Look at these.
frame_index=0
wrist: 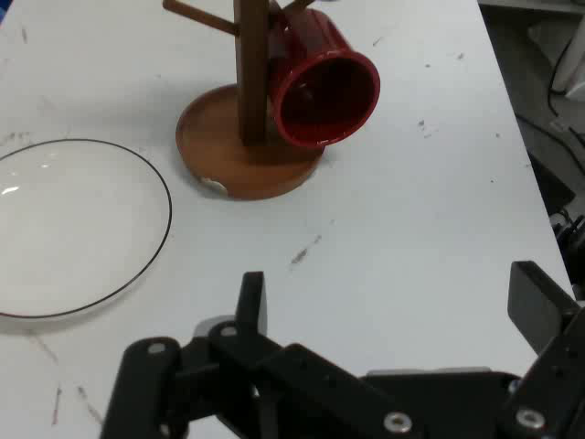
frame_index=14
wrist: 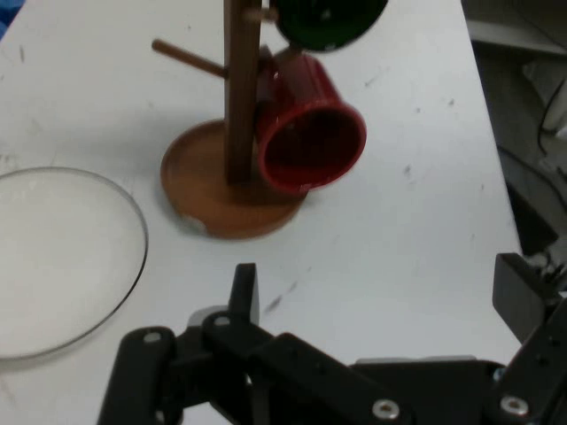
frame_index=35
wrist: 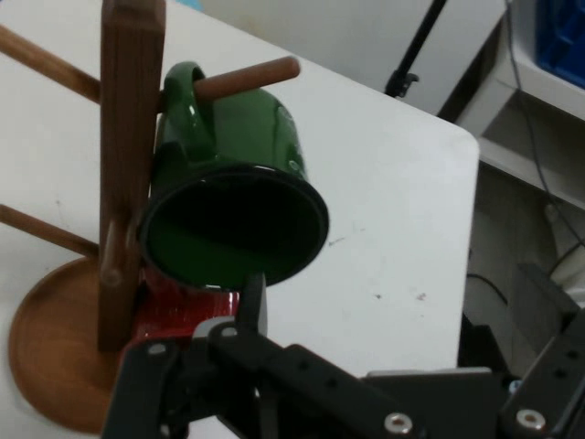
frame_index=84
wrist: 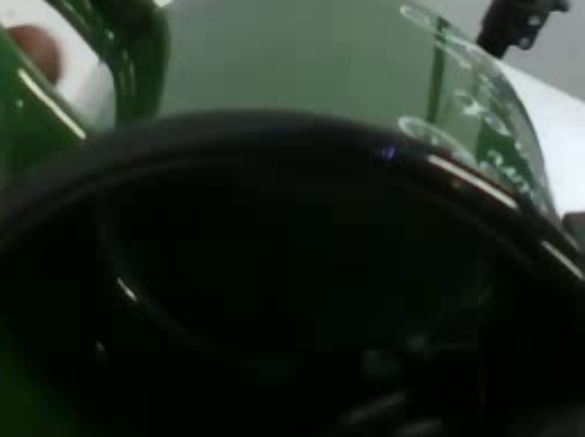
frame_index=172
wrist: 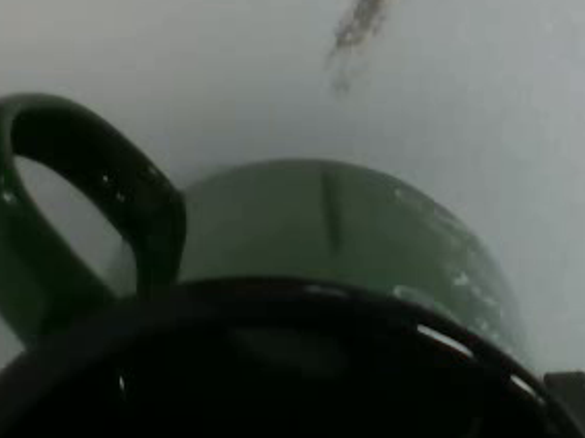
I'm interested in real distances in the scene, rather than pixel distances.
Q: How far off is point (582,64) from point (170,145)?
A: I get 7.6 centimeters.
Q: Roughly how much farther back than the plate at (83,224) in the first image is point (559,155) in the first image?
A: Approximately 81.7 centimeters.
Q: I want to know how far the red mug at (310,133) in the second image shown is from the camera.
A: Depth: 52.5 centimeters.
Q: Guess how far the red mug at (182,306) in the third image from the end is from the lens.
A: Somewhere near 32.5 centimeters.
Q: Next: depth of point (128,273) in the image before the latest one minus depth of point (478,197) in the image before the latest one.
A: It's 5.9 centimeters farther away.
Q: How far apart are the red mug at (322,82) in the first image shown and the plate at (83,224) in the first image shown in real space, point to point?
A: That's roughly 25.8 centimeters.
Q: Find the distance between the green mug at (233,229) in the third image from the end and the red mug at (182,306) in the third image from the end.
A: approx 6.3 centimeters
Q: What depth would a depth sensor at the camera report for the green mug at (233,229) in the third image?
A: It's about 29.7 centimeters away.
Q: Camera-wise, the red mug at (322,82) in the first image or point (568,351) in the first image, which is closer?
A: Point (568,351) in the first image is nearer the lens.
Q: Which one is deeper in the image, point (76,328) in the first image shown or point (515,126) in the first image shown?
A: It's point (515,126) in the first image shown.
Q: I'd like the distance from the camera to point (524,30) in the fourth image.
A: I'd estimate 86.8 centimeters.
